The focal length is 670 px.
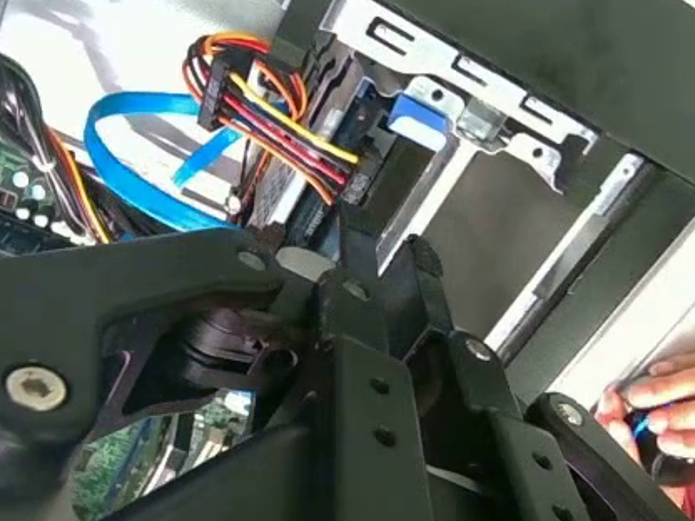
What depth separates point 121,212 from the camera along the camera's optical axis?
29.4 centimetres

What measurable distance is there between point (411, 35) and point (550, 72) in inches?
1.44

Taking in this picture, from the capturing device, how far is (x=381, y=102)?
196mm

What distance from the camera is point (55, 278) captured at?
0.273 ft

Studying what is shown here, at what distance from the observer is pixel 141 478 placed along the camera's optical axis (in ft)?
1.150

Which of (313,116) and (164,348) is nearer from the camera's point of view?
(164,348)

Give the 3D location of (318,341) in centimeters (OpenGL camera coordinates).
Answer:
(-0.5, -1.3, -10.6)

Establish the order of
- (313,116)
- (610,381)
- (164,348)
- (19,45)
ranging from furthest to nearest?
(610,381) → (19,45) → (313,116) → (164,348)

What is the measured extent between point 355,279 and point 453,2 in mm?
78

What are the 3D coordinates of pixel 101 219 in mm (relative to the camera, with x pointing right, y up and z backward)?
(-109, 18, -293)

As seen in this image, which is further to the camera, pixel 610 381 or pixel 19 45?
pixel 610 381

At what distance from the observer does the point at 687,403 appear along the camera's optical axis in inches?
16.40

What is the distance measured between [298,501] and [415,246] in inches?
3.51

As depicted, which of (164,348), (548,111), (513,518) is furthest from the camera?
(548,111)

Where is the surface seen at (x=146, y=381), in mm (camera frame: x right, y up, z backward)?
(-31, -19, -100)

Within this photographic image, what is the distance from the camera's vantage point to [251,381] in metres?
0.109

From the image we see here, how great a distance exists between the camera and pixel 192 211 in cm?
17.3

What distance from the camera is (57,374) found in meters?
0.069

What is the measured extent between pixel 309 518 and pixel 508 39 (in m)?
0.134

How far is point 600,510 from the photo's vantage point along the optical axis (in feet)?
0.342

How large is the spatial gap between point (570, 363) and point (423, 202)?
0.072 metres

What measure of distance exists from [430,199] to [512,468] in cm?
12.8

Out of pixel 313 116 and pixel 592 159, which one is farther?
pixel 313 116
